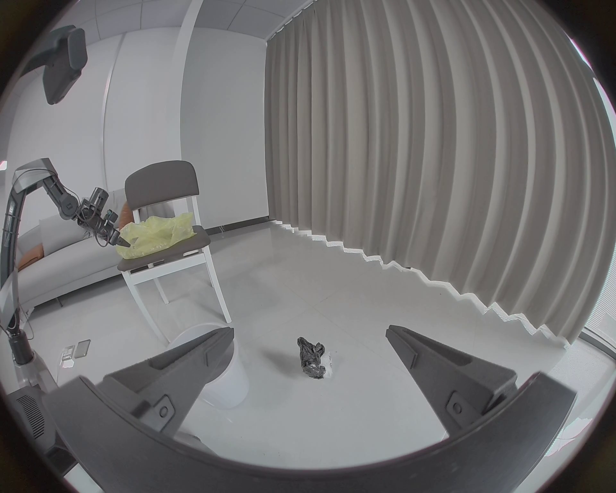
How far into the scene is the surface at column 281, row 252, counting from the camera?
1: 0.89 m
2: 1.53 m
2
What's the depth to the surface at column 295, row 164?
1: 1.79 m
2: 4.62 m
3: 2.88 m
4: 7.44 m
1
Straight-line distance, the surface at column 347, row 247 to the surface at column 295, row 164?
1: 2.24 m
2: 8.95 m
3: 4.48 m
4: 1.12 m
4
